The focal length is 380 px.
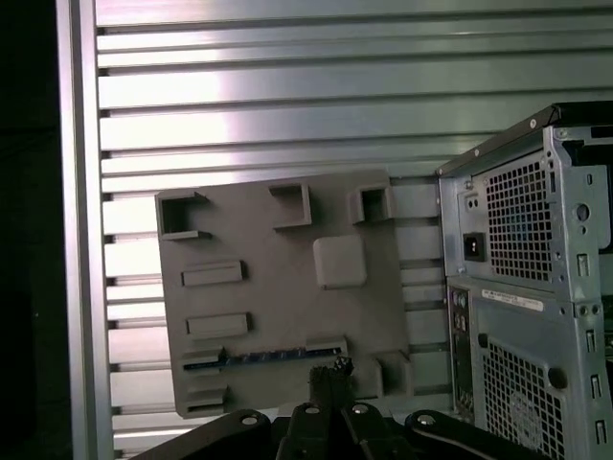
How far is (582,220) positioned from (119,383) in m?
0.380

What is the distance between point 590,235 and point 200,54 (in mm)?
345

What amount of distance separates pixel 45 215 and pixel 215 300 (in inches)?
41.46

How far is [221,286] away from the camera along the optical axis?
0.346 metres

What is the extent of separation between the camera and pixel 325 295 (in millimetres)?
349

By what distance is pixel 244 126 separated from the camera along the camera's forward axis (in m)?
0.358

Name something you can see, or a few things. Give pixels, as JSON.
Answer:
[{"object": "grey tray", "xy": [278, 219]}]

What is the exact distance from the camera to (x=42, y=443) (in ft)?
3.644

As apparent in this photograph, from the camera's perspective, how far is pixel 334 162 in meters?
0.359

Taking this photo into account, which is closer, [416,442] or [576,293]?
[416,442]

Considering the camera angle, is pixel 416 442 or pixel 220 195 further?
pixel 220 195

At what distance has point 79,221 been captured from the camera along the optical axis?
352 millimetres

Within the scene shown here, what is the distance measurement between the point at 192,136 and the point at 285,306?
0.595 ft

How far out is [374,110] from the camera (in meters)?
0.362

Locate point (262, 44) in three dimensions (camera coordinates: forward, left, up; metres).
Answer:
(0.362, 0.042, 0.182)

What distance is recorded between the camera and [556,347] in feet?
0.659

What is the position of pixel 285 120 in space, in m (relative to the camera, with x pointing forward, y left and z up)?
(0.359, 0.020, 0.108)
